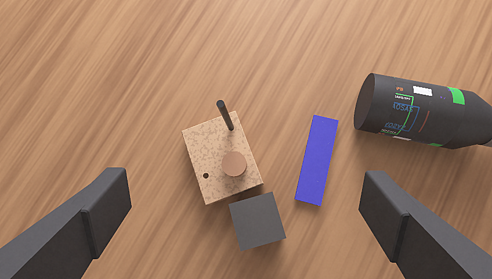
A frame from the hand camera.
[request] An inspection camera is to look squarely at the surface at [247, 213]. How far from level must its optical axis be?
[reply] 90 deg
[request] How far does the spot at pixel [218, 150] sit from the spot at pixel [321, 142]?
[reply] 8.7 centimetres
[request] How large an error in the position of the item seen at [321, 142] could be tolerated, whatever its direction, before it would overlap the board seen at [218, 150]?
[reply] 2.7 centimetres
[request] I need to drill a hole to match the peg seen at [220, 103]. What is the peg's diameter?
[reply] 0.5 centimetres
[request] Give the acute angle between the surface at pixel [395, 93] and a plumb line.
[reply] 87 deg
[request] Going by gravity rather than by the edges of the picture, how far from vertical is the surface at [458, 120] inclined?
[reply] 66 deg
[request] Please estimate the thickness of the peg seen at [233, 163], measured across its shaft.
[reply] 1.9 centimetres
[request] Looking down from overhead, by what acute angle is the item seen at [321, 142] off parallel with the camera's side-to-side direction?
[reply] 75 deg
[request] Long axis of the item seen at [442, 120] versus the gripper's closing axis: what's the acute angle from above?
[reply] 13 deg
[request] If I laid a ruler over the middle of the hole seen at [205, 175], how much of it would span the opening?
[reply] 0.5 centimetres
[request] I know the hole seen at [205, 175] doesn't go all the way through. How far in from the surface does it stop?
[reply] 0.5 centimetres
